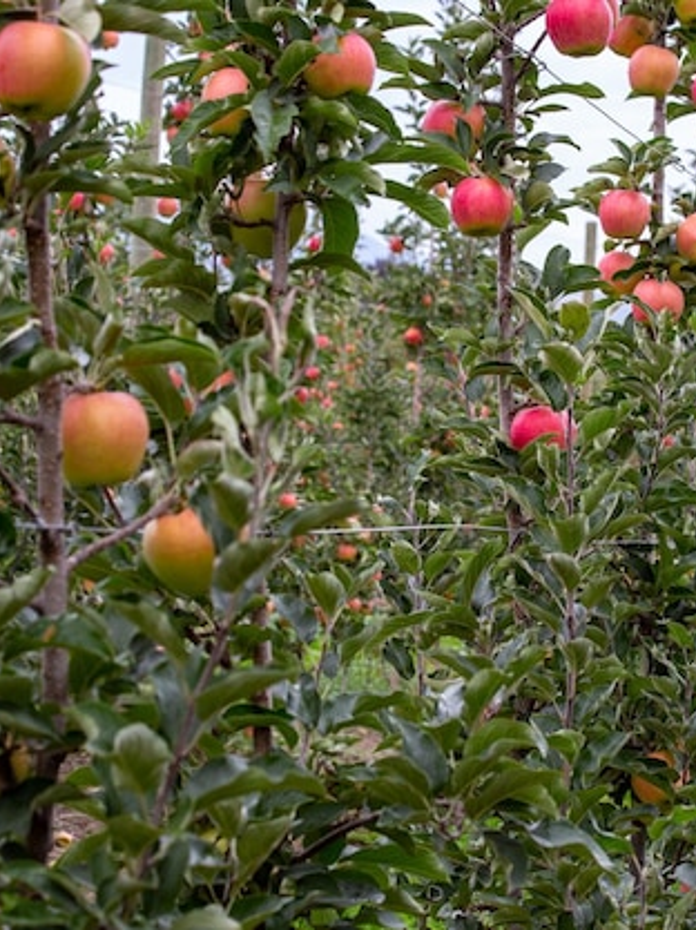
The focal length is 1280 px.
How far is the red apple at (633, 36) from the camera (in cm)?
280.1
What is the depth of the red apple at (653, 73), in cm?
270.3
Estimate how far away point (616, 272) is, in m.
2.73
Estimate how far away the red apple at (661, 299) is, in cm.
260.9
